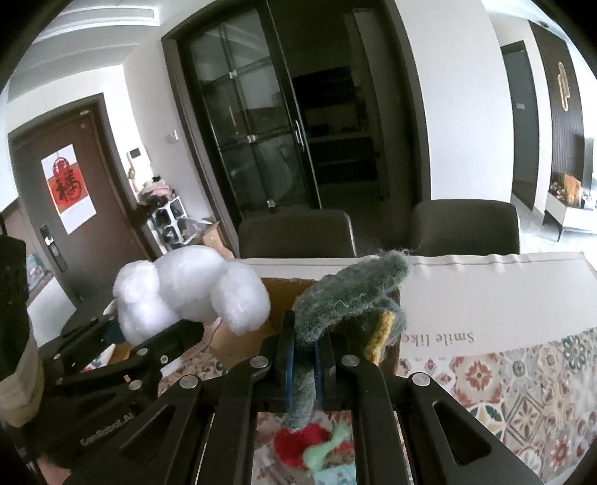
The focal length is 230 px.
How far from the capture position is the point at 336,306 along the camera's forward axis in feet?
0.34

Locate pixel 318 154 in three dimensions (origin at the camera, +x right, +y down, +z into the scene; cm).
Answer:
(21.5, -136.7, 285.6)

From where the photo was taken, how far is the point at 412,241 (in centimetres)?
58.3

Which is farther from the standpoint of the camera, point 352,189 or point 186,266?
point 352,189

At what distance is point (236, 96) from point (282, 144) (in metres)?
0.49

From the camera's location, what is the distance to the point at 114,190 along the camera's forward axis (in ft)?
4.66

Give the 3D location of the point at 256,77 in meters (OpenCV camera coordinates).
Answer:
(-0.294, -1.148, 1.123)

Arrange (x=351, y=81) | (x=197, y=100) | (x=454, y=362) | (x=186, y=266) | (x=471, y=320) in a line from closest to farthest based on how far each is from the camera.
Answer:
(x=186, y=266) < (x=454, y=362) < (x=471, y=320) < (x=197, y=100) < (x=351, y=81)

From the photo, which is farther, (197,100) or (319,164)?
(319,164)

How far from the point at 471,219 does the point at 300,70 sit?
9.840 ft

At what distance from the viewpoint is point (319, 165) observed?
2934 mm

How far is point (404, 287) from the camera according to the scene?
0.48 m

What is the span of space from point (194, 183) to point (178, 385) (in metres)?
1.87

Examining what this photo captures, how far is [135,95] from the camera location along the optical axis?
4.001ft

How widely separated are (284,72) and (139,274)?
57.90 inches

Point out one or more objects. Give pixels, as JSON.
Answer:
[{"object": "open brown cardboard box", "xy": [243, 340]}]

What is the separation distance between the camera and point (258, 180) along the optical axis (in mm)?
1589

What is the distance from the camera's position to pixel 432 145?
3.311 feet
